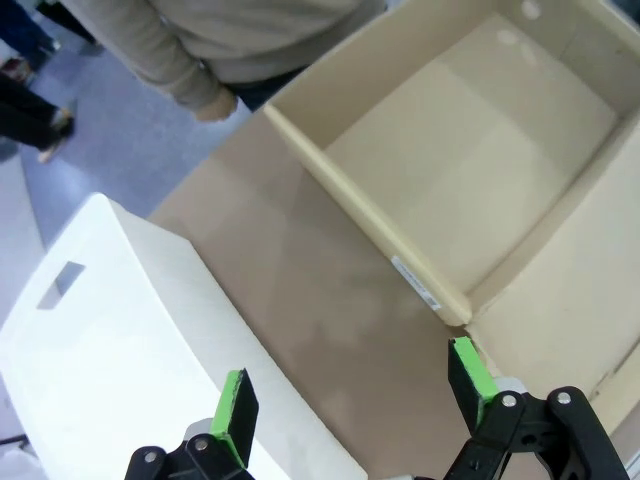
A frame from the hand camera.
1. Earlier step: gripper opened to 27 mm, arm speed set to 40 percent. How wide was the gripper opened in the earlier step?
The gripper was opened to 27 mm.
2. Would you say the surface at <62, 155> is behind the spot at <121, 331>, depth-wise, from the camera's view? Reply YES or NO.
YES.
3. Please estimate how far the surface at <182, 267> lies from the spot at <121, 331>.
The distance of the surface at <182, 267> from the spot at <121, 331> is about 4.4 inches.
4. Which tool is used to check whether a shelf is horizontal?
A spirit level
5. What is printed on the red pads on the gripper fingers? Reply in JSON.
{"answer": null, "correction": "The pads on the gripper fingers are green, not red, and no printing is visible on them."}
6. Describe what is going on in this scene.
A two-fingered gripper is held over a brown table with a white box-like object on one side and an open, empty cream-coloured container on the other. A person in a beige top stands next to the table. Other people's legs and feet can be seen on the grey-blue floor in the background.
7. Tell me the distance from the camera to the surface at <276, 316>.
The camera is separated from the surface at <276, 316> by 14.2 inches.
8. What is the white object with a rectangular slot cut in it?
It looks like a white box or bin with a handle hole.
